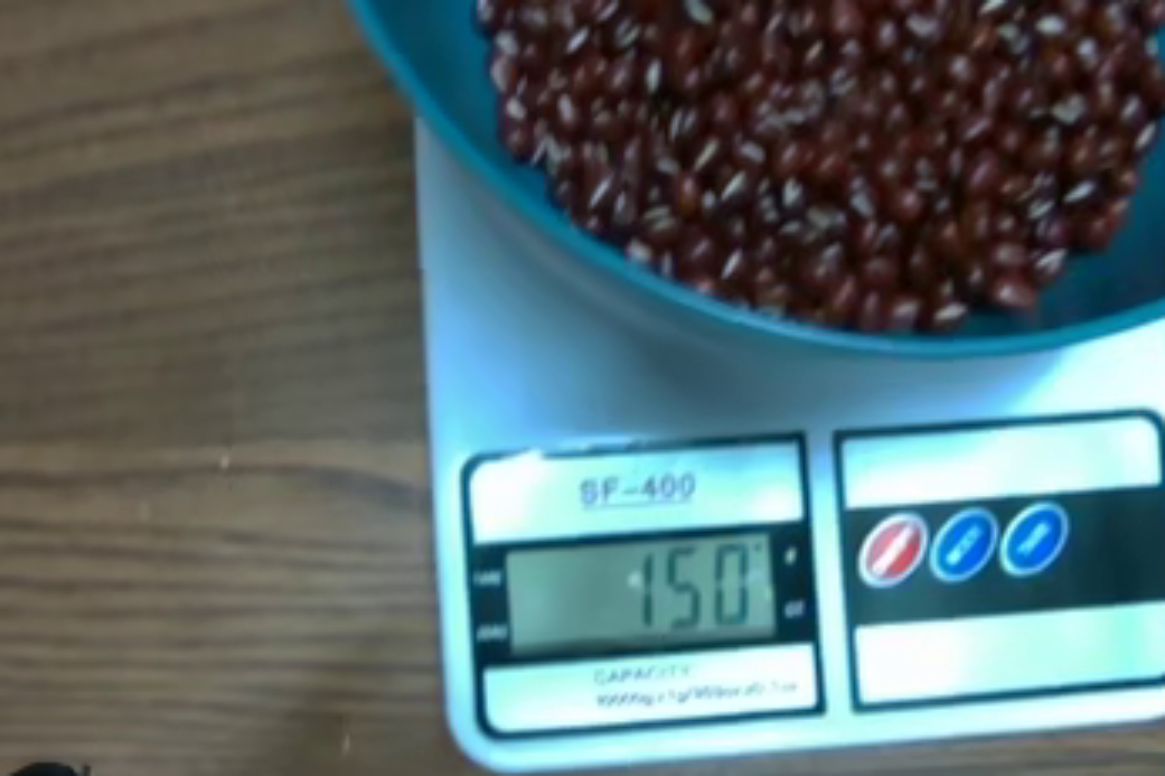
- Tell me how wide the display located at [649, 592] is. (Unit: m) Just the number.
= 0.020
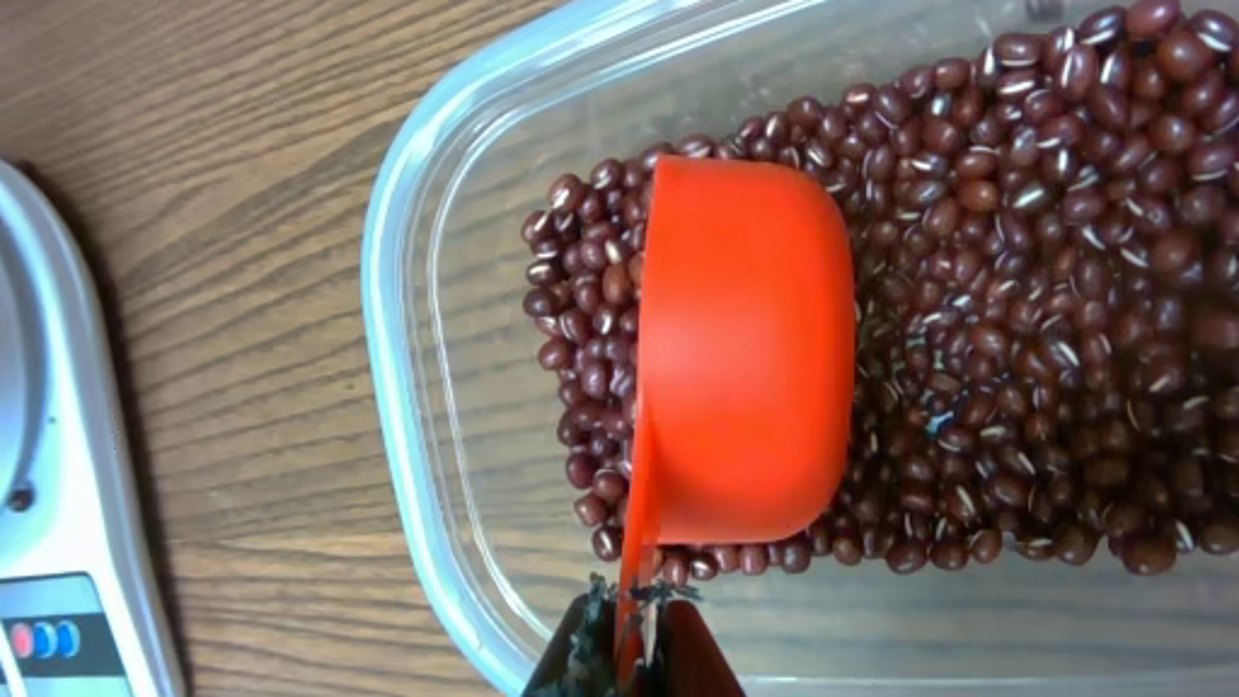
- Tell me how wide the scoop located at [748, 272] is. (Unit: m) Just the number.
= 0.030
